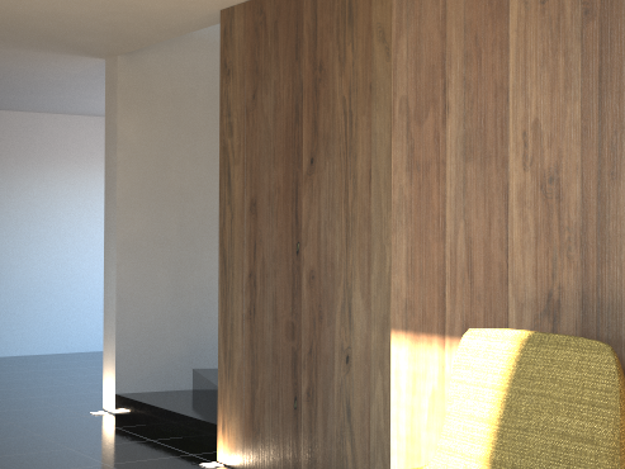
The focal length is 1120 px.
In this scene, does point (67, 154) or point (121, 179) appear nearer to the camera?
point (121, 179)

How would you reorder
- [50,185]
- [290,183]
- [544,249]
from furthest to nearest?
[50,185], [290,183], [544,249]

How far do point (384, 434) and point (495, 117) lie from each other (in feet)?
7.34

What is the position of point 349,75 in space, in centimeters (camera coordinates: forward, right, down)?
(558, 18, -79)

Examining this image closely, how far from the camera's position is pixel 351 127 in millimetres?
5557

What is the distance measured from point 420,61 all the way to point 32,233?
9.29m

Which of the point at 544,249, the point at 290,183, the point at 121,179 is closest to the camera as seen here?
the point at 544,249

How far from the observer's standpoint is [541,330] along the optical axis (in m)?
3.36

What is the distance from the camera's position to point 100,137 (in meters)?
12.9

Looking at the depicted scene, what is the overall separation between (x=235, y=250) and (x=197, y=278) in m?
2.23

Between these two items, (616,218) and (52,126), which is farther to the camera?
(52,126)

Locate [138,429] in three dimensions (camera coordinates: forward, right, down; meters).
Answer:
(7.81, -1.21, 1.35)

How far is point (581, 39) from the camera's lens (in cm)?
323

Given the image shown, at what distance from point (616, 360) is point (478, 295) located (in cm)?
79

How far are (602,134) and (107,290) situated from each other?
594 centimetres

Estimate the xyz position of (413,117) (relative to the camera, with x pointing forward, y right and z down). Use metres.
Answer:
(3.87, 0.35, -0.40)

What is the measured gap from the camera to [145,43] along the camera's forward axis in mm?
7878

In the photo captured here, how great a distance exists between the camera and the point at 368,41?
17.9 ft

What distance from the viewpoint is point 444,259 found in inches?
147

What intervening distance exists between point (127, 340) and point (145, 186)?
1165 mm

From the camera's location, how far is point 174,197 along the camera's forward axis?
8618 millimetres

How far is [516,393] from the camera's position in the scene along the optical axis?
3036 mm

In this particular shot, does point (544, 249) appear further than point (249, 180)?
No
